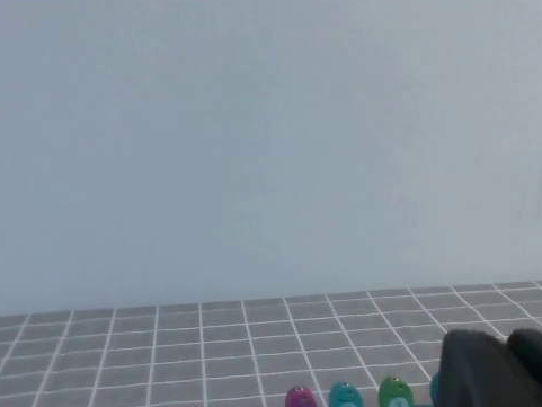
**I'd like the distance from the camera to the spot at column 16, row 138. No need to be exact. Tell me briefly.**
Maybe 71 cm.

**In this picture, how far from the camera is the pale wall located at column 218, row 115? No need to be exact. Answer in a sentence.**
It's roughly 73 cm from the lens.

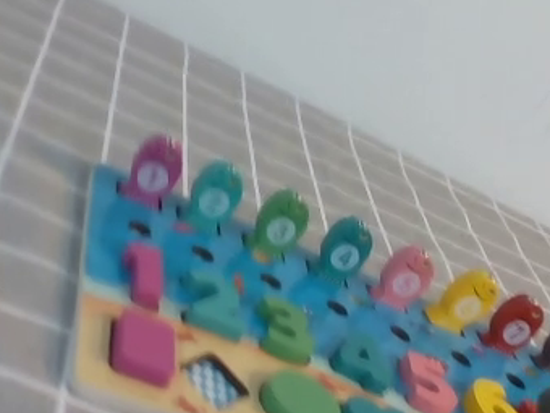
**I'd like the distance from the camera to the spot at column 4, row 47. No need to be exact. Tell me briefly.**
Maybe 58 cm.

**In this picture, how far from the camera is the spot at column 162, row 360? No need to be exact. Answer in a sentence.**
It's roughly 37 cm from the lens.

